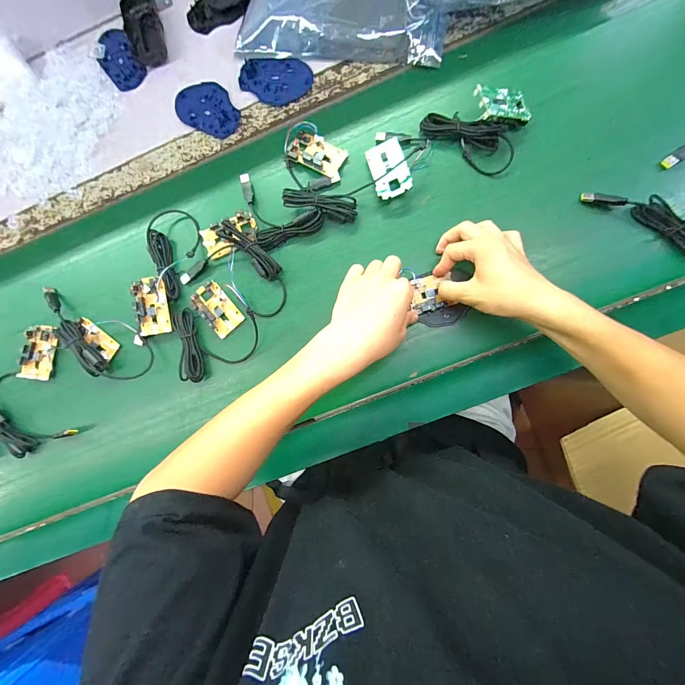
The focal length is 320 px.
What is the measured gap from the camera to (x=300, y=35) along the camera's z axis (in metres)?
0.449

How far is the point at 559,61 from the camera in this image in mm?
442

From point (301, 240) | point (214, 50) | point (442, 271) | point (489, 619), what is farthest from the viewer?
point (214, 50)

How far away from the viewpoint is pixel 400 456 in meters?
0.456

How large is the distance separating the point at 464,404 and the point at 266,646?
0.313 metres

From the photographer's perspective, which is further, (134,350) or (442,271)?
(134,350)

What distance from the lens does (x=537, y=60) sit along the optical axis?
43.9 cm

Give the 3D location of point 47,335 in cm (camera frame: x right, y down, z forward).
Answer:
(-44.4, -1.1, 47.4)

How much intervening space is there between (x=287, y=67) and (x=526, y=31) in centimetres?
33.8

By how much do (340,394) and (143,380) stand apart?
28.6cm

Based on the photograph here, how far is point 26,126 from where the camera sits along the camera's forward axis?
0.493 m

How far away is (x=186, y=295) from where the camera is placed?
0.459m

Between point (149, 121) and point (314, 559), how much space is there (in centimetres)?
63.8

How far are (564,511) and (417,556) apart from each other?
12.9 centimetres

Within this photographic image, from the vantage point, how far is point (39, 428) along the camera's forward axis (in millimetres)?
470

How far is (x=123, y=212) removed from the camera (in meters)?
0.478

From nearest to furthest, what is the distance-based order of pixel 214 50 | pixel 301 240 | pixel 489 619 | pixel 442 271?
1. pixel 489 619
2. pixel 442 271
3. pixel 301 240
4. pixel 214 50

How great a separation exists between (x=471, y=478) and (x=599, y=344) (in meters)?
0.177

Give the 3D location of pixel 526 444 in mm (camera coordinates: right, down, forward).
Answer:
(488, 270, 839)

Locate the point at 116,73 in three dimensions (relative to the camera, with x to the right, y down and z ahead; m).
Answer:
(-0.359, -0.428, 0.502)

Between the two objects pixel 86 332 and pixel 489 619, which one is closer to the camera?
pixel 489 619

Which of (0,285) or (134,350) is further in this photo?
(0,285)

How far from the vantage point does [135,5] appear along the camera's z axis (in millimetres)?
495
